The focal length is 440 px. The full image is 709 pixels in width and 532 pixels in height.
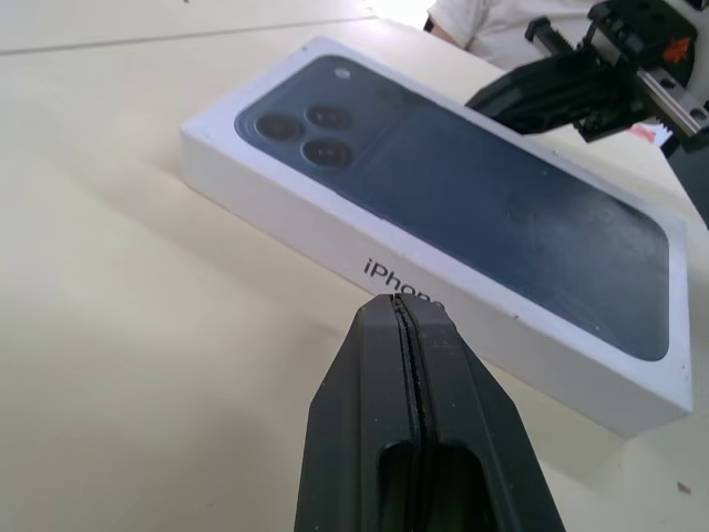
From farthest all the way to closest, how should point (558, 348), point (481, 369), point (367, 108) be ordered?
point (367, 108) > point (558, 348) > point (481, 369)

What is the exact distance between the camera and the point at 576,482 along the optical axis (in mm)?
128

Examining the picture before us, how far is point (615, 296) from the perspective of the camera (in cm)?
14.0

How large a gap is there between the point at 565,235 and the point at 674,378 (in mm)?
56

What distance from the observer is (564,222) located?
0.163m

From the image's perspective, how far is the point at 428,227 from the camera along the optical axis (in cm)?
13.4

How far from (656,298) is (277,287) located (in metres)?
0.128

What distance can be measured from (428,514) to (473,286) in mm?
73

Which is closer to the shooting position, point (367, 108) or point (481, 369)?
point (481, 369)

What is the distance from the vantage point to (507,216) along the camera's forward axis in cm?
15.2

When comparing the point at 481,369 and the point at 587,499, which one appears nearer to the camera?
the point at 481,369

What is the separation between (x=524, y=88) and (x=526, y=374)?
0.133m

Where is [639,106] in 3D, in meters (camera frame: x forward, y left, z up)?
(0.200, -0.132, 0.075)

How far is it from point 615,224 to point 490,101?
0.080 metres

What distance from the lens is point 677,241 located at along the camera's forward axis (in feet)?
0.593

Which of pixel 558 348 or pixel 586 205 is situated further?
pixel 586 205

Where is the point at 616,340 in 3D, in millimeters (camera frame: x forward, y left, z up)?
(128, -77, -22)

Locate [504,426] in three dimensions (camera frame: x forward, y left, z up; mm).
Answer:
(63, -22, -23)

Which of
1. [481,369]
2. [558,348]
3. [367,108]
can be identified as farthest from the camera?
[367,108]

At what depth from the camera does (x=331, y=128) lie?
0.512ft

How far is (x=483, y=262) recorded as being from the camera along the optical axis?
0.431ft

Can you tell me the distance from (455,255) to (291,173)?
0.056 metres

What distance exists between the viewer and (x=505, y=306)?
0.403 feet
